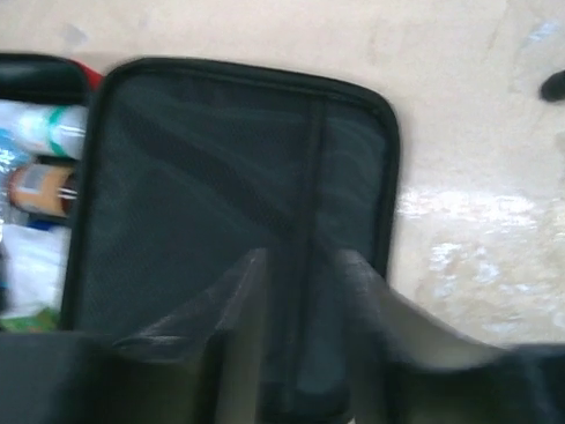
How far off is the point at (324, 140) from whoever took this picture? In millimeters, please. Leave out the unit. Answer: 328
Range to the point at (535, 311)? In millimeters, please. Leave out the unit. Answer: 301
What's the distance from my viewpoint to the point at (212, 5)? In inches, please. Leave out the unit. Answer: 16.0
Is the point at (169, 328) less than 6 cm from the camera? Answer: No.
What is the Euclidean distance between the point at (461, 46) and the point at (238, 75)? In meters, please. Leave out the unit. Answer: 0.168
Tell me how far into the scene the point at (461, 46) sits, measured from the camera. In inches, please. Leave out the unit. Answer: 13.0
